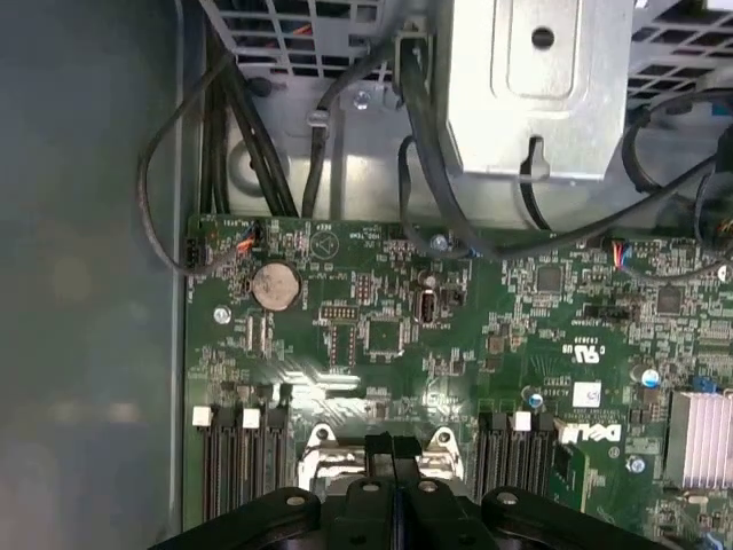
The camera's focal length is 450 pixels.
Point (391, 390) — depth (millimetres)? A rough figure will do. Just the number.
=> 209
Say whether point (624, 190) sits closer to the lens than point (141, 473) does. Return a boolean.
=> False
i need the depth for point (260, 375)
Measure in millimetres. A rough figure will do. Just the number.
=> 206
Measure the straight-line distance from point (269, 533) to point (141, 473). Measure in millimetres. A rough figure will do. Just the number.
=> 101
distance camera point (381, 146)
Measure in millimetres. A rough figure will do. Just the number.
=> 215
